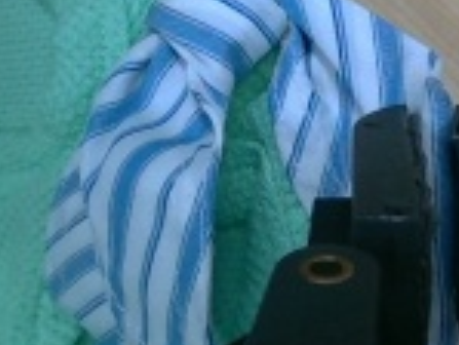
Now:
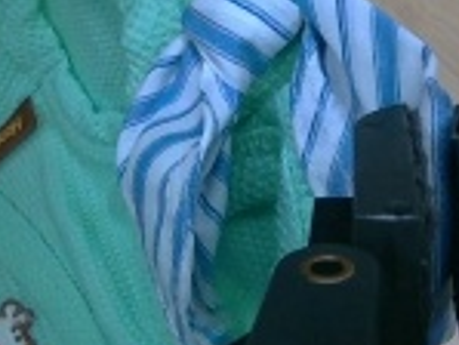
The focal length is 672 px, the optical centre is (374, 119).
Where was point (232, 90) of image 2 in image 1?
moved
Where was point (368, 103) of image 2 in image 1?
moved
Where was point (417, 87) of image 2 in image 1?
moved
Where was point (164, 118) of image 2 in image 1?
moved
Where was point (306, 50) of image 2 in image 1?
moved
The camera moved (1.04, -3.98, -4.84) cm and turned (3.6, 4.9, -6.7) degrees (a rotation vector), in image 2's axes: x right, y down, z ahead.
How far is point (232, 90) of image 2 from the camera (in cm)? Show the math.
Match in image 1: it moved, so can't triangulate
Depth ≈ 10.1 cm
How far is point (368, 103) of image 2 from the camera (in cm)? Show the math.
Match in image 1: it moved, so can't triangulate
Depth ≈ 9.4 cm
